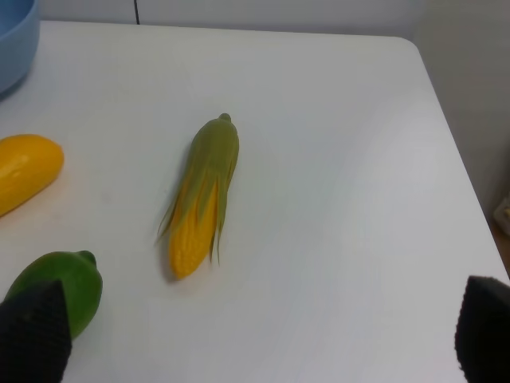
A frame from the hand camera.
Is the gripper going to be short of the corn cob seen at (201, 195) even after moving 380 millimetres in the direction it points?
No.
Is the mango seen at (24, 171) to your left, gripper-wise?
Yes.
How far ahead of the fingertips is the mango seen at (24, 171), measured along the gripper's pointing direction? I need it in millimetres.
311 millimetres.
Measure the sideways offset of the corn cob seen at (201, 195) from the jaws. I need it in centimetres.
4.9 centimetres left.
